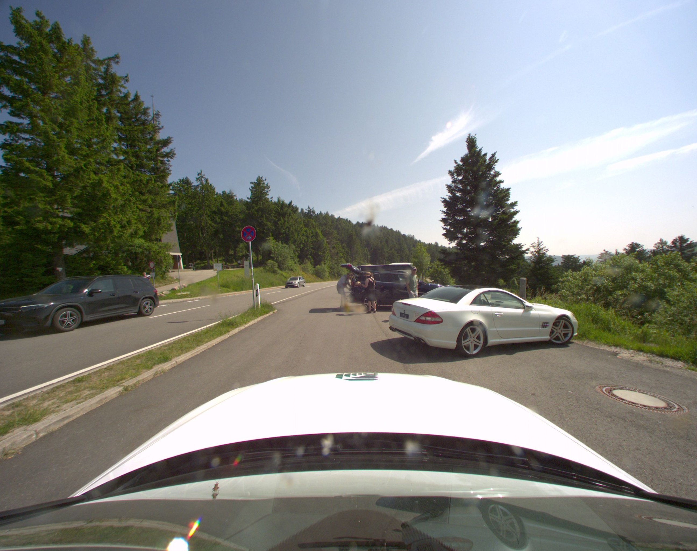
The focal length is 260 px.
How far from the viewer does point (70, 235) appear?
17579 millimetres

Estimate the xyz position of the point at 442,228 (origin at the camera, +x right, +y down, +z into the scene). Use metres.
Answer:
(6.47, -3.27, 18.93)

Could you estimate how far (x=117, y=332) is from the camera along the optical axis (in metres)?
7.21

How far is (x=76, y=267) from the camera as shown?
20952 millimetres

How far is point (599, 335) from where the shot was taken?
622 centimetres

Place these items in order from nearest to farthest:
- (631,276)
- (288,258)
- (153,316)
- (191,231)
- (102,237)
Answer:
(153,316)
(631,276)
(102,237)
(288,258)
(191,231)

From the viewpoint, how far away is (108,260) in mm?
21500

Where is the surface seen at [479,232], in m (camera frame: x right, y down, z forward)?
(8.49, -2.72, 17.50)

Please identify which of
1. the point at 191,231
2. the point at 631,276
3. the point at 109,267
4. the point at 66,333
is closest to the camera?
the point at 66,333

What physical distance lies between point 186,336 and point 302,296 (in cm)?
1206

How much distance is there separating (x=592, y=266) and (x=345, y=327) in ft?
77.9

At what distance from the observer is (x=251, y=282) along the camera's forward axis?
34302 mm

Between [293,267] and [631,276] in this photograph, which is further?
[293,267]

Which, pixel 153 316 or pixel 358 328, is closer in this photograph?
pixel 358 328

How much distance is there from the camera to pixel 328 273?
2901 inches

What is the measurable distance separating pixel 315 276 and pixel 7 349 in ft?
213

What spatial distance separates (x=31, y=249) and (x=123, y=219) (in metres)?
5.47

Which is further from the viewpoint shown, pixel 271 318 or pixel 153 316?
pixel 153 316

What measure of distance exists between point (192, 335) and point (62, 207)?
61.5 feet

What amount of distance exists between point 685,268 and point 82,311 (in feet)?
89.8

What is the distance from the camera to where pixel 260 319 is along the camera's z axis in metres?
8.91

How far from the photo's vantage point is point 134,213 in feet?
71.7

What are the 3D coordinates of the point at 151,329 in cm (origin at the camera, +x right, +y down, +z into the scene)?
(-591, 161, 764)
